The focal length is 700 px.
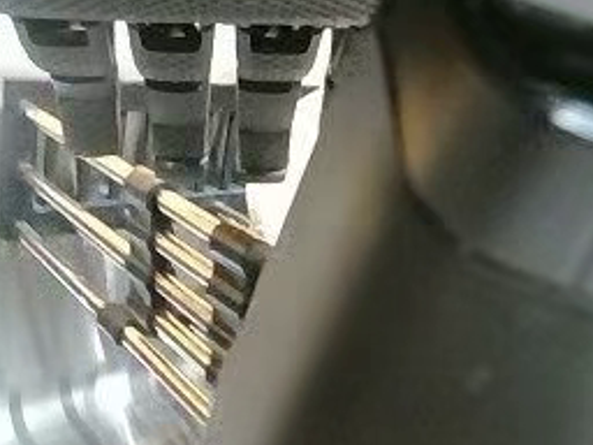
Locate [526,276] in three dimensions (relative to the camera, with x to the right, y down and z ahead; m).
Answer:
(0.017, 0.004, 0.054)

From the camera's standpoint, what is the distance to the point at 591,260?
5.3 centimetres

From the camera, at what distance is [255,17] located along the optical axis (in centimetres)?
7.9

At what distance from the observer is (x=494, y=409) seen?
5.8 centimetres

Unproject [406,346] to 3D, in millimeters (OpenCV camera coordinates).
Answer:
(9, 10, 57)

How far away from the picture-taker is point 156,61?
14.6cm

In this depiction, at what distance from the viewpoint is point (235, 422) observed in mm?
70

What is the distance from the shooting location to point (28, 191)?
0.316 meters

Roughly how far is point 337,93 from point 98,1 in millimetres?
31

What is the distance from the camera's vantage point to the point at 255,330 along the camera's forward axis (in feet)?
0.226

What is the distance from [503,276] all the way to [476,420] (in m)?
0.013

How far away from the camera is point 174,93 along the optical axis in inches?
6.24

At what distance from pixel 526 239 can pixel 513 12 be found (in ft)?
0.054

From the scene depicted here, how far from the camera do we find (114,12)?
7.8 cm

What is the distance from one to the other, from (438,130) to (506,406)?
2.3cm

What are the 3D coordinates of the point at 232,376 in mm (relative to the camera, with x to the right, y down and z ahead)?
(-7, 16, 72)
